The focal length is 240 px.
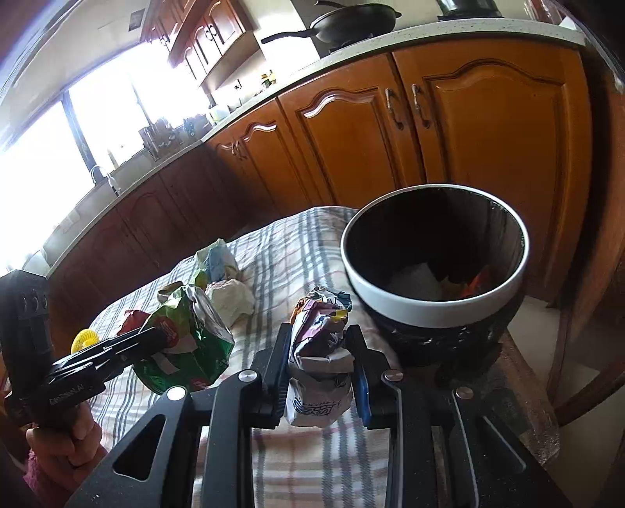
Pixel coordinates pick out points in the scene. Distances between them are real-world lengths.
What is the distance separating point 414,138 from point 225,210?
137.8 centimetres

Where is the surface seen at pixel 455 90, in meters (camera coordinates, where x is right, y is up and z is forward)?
(0.295, 0.380, 0.346)

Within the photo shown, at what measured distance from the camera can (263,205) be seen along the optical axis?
4.373 ft

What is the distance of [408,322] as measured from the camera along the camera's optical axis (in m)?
0.182

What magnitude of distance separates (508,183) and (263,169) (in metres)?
1.006

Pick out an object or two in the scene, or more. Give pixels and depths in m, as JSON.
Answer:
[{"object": "crushed white printed wrapper", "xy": [318, 351], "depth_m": 0.093}]

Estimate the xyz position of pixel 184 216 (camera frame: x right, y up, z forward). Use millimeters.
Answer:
(-870, 339, 1385)

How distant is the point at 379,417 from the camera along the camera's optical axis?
65mm

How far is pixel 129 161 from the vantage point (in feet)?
4.348

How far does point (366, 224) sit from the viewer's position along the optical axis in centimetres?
29.0

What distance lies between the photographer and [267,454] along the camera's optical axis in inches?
5.47

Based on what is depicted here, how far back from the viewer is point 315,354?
93 millimetres

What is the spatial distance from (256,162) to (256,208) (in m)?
0.394

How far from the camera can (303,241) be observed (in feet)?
1.073

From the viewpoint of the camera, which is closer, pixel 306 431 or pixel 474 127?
pixel 306 431

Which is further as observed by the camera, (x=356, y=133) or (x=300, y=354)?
(x=356, y=133)

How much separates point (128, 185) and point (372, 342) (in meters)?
2.035

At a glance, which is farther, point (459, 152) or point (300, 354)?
point (459, 152)
